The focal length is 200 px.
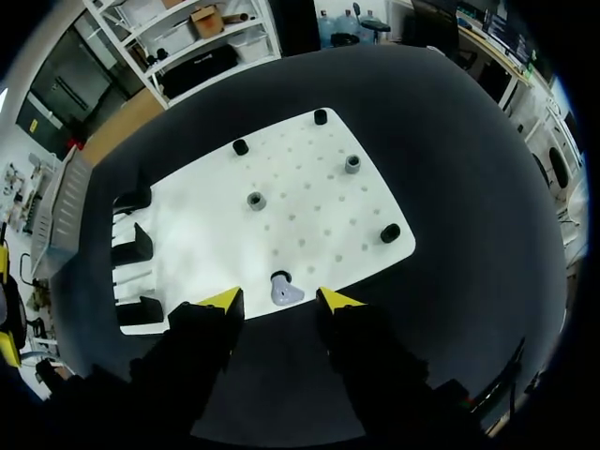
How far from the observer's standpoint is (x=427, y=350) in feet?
0.317

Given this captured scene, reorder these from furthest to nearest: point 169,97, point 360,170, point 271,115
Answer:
point 169,97 → point 271,115 → point 360,170

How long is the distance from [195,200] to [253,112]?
0.121 metres

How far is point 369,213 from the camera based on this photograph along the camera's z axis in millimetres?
136

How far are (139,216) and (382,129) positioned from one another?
27.3 centimetres

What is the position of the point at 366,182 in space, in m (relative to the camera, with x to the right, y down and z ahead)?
(0.061, -0.029, 0.145)

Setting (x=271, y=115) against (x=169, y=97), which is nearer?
(x=271, y=115)

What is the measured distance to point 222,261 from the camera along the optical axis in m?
0.144

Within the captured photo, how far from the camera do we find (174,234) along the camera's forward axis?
160mm

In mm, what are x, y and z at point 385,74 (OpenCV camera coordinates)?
(138, -203, 198)

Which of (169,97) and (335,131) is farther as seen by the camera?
(169,97)

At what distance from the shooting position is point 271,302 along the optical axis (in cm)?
12.9

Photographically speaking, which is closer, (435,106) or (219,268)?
(219,268)

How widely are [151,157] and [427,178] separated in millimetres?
325

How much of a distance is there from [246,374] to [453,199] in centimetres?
22.6

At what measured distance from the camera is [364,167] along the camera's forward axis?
0.149 m

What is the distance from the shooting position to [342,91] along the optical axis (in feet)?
0.634

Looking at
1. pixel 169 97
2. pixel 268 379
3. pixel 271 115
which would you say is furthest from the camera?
pixel 169 97

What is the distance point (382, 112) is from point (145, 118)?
2.474 metres

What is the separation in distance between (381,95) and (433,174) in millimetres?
117

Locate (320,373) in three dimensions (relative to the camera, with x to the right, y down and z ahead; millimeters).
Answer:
(24, 111, 109)

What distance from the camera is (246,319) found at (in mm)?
128

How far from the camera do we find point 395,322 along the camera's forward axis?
0.366 feet
